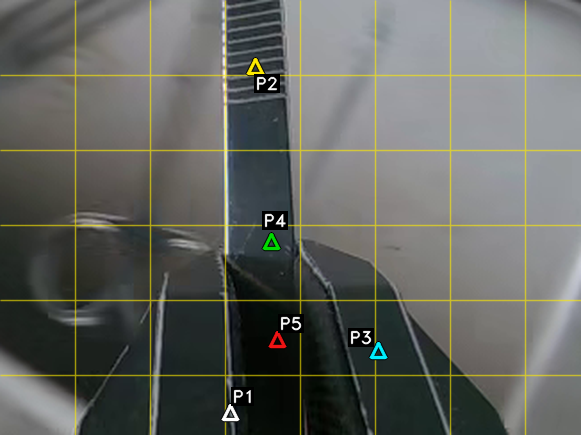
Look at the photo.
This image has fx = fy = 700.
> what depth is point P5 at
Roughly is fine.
roughly 87 millimeters
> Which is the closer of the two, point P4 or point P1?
point P1
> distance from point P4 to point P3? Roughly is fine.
roughly 29 millimeters
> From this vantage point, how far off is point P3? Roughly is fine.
roughly 69 millimeters
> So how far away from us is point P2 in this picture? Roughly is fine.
roughly 107 millimeters
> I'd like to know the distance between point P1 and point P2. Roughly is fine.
roughly 61 millimeters
